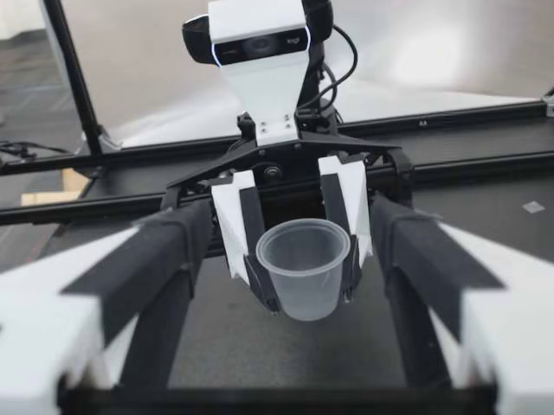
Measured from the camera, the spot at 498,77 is 0.935 m away.
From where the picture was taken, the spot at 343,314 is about 0.517 m away.
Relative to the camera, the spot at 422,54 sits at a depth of 0.935 m.
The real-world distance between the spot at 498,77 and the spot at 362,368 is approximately 0.675 m.
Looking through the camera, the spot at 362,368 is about 0.456 m away.
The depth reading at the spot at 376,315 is 0.511 m.
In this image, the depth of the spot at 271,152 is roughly 0.315 m.
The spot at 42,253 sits 0.682 m from the camera.
